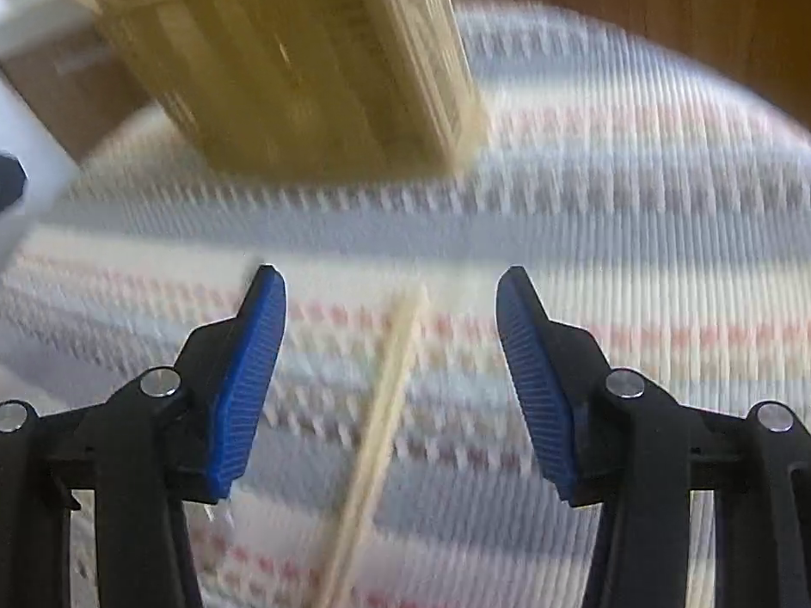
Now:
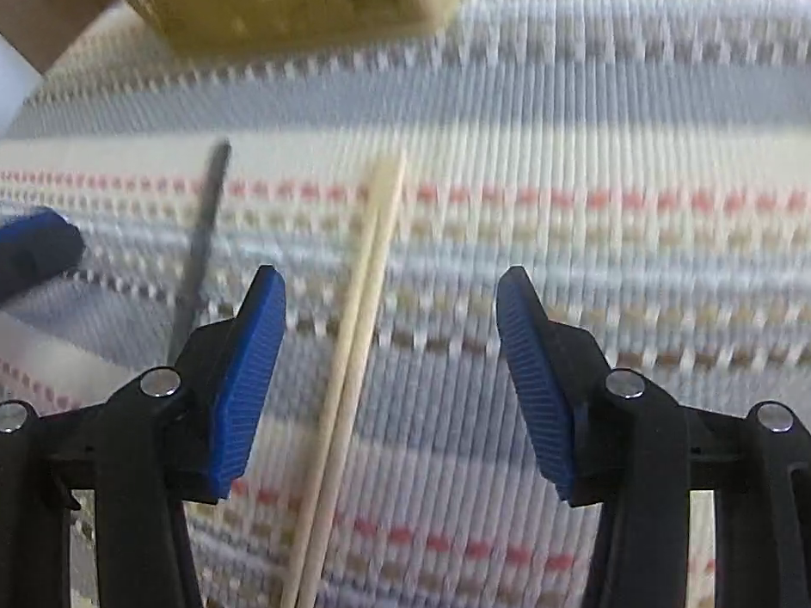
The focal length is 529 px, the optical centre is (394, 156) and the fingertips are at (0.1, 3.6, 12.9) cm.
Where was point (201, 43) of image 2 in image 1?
[237, 162]
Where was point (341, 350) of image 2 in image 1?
[363, 457]
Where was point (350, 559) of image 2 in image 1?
out of view
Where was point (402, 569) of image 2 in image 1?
out of view
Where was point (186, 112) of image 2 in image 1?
[224, 228]
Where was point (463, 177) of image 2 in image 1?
[475, 313]
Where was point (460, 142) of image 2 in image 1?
[474, 281]
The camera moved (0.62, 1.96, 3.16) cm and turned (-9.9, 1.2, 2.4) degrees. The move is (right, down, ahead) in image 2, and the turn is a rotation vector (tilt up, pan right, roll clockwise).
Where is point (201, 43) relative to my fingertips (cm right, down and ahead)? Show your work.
Match in image 1: (237, 162)
Lens distortion: too large to triangulate
Estimated depth ≈ 28.3 cm
Right of the camera ≈ -11.0 cm
Down from the camera ≈ -6.5 cm
From the fingertips = (right, down, depth) − fingertips = (-11.0, -6.5, 28.3) − (0.1, 3.6, 12.9) = (-11.1, -10.1, 15.4) cm
Would the fingertips close on that exact spot? no
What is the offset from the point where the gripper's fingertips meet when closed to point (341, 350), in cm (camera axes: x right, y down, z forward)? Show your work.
Match in image 1: (363, 457)
Lens distortion: noticeable, but triangulation still works here
Without the rotation = (363, 457) rotated by (9.9, -1.2, -2.4) degrees = (365, 347)
Parallax in x = 365 − 341 = 24 px
Pixels from centre = 365 − 394 = -29 px
Depth = (focal length × move right − pixels from centre × move ahead) / parallax = (529 × 0.62 − (-29) × 3.16) / 24 = (327.98 − (-91.64)) / 24 = 419.62 / 24 = 17.5 cm
Right of the camera ≈ -1.9 cm
Down from the camera ≈ 6.8 cm
From the fingertips = (right, down, depth) − fingertips = (-1.9, 6.8, 17.5) − (0.1, 3.6, 12.9) = (-2.0, 3.2, 4.6) cm
Would the fingertips close on that exact spot? no
